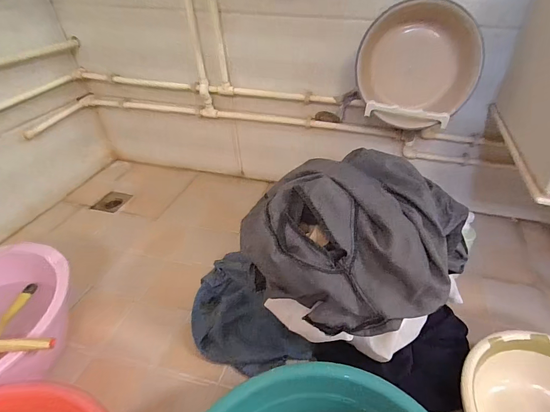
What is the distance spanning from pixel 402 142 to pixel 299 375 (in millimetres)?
770

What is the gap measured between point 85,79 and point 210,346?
111.6 cm

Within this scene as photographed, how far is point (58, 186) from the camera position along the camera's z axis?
1251 mm

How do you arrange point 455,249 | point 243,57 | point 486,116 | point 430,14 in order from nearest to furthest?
point 455,249, point 430,14, point 486,116, point 243,57

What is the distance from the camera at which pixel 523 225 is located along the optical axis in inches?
40.57

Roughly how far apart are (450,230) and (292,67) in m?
0.728

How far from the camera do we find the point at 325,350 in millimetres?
679

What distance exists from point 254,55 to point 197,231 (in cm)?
58.4

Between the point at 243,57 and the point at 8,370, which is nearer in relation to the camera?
the point at 8,370

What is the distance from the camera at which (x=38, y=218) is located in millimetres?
1206

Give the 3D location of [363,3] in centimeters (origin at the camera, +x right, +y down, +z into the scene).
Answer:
(24.7, -55.7, 86.7)

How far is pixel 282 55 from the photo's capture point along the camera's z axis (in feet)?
3.343

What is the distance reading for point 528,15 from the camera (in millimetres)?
695

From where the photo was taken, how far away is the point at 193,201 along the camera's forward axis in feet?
3.961

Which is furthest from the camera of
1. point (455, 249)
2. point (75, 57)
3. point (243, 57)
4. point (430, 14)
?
point (75, 57)

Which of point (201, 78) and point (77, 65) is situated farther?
point (77, 65)

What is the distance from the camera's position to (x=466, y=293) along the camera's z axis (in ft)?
2.734

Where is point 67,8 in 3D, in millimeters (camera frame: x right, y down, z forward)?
(-696, -669, 1177)

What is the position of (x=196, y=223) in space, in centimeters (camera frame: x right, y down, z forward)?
(-25.1, 5.7, 108.4)

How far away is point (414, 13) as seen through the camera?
72.2 cm

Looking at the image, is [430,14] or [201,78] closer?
[430,14]

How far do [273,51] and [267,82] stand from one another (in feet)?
0.315

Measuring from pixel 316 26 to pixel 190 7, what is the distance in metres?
0.375
